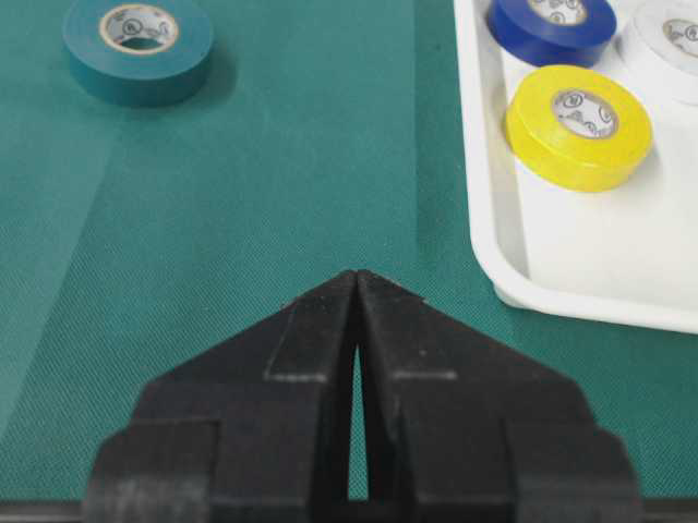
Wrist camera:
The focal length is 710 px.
**Question:** What's the distance between the teal roll at <87, 53> and pixel <520, 102>?
**Answer:** Approx. 20.1 centimetres.

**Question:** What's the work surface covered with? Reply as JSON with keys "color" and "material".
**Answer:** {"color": "dark green", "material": "fabric"}

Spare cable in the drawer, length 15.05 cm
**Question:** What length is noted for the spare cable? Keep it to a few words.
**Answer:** 15.05 cm

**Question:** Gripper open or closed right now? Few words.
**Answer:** Closed, fingertips together

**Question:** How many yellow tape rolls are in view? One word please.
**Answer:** One

